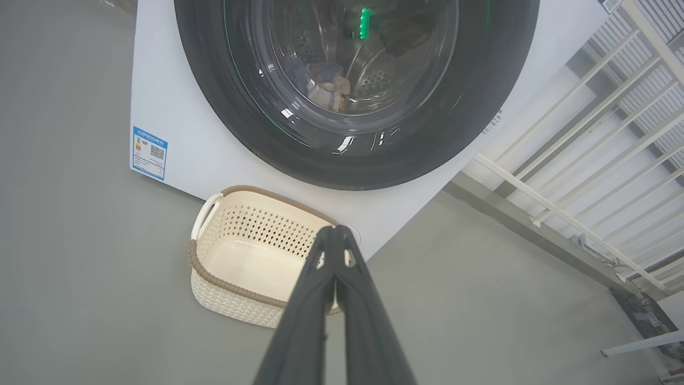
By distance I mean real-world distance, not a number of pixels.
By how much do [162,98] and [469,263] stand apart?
1.071m

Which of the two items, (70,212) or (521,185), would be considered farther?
(521,185)

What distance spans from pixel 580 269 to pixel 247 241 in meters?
2.106

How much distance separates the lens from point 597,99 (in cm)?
123.5

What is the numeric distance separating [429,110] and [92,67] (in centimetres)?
92.1

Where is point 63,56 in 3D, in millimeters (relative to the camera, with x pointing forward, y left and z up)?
(652, 755, 358)

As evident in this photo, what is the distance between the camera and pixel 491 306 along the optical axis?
86.6cm

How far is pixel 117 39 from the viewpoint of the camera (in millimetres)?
822

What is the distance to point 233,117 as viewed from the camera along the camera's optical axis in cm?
41.5

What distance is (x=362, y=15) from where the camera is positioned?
392 millimetres

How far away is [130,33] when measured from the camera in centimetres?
88.1

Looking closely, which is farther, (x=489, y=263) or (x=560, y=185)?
(x=560, y=185)

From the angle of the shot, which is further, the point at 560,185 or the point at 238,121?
the point at 560,185

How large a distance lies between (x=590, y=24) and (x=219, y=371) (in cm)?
72.6

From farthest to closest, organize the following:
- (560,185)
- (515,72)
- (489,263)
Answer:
(560,185), (489,263), (515,72)

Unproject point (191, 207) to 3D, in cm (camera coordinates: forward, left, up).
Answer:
(57.0, 33.4, -4.1)

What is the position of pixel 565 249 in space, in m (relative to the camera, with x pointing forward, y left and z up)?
(1.592, -1.391, -0.380)

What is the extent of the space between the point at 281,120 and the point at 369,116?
14.9 centimetres

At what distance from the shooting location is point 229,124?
42.2cm

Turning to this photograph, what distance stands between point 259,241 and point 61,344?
0.336 m

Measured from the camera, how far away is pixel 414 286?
748 millimetres

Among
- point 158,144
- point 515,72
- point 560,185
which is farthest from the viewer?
point 560,185

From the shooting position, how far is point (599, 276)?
66.33 inches
